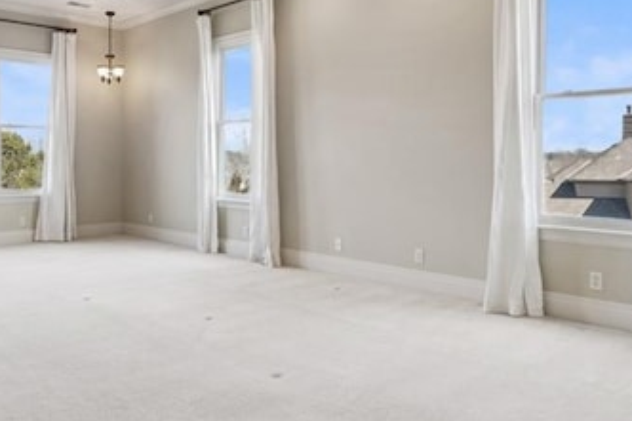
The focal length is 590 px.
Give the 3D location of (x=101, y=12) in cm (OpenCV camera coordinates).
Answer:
(-305, -283, 793)

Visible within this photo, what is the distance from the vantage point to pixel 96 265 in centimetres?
621

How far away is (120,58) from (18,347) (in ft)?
19.9

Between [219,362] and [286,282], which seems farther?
[286,282]

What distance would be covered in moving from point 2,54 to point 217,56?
9.68ft

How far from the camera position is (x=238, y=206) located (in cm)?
725

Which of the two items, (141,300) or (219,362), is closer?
(219,362)

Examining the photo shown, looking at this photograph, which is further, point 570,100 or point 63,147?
point 63,147

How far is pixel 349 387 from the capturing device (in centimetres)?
323

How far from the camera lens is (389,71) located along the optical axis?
570 cm

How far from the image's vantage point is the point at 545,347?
4141mm

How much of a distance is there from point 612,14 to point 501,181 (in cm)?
140

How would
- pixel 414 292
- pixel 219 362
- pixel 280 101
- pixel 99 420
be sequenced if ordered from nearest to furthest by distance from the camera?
pixel 99 420
pixel 219 362
pixel 414 292
pixel 280 101

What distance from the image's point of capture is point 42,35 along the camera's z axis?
7683 millimetres

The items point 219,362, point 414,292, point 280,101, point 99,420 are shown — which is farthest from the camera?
point 280,101

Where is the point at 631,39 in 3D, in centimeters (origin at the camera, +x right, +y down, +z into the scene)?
(217, -123, 463)

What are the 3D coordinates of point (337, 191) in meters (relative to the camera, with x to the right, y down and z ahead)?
(0.19, -0.20, 6.18)

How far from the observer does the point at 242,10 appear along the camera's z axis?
697 cm

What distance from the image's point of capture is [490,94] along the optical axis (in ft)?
16.8

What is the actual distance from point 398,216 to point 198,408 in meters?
3.30

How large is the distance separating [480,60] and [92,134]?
18.6 feet

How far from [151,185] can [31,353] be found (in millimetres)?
5151

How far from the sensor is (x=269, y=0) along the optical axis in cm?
647
